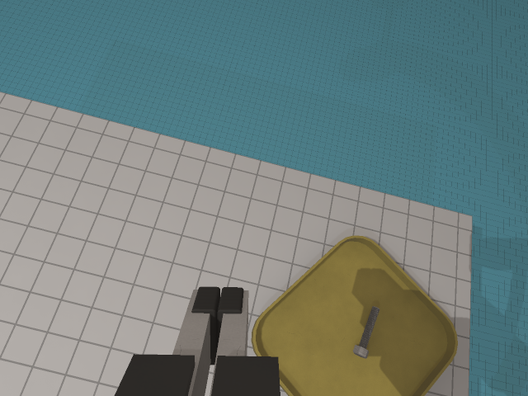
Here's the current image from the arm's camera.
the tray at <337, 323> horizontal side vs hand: right
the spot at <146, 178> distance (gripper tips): 37.6 cm
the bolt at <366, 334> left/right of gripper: right
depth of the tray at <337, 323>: 47.3 cm
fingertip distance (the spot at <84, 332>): 33.8 cm
